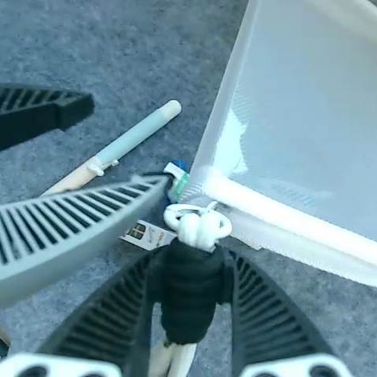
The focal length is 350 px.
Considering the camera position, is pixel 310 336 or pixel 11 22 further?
pixel 11 22

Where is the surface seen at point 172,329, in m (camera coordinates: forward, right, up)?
(0.119, -0.005, -0.047)

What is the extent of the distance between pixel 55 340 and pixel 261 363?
0.046 m

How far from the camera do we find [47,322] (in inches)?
9.55

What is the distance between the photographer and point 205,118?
0.267m

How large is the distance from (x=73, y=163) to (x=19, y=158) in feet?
0.132

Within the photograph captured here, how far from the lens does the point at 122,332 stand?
8.8 centimetres

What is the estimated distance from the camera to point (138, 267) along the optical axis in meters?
0.113

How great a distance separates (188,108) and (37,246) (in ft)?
0.623

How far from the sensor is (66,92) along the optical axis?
5.56 inches

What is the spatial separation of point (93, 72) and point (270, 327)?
25.0 cm

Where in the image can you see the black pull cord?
[190,294]

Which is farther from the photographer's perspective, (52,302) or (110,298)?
(52,302)

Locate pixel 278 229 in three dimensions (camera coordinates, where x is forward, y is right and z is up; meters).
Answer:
(0.142, 0.037, -0.017)

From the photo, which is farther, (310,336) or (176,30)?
(176,30)

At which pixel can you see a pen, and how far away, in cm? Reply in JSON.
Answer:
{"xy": [127, 144], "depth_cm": 25.7}

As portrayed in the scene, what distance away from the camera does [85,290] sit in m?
0.245

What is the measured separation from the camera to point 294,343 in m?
0.081

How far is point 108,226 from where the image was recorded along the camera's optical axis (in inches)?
4.36
